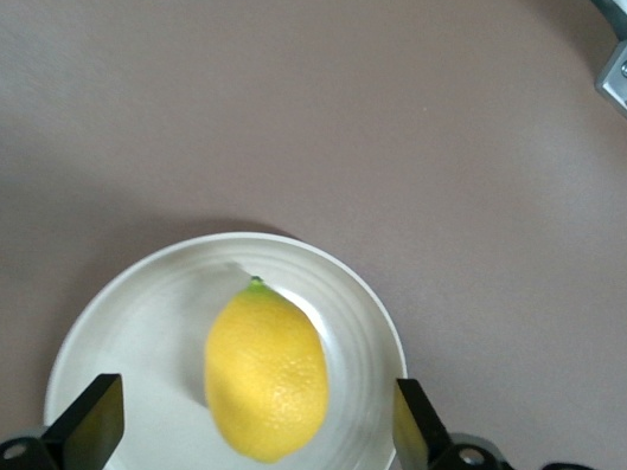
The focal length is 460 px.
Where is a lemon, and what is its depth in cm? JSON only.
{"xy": [267, 373], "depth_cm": 21.3}
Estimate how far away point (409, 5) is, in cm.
27.9
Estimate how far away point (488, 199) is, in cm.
30.1
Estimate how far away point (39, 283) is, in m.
0.246
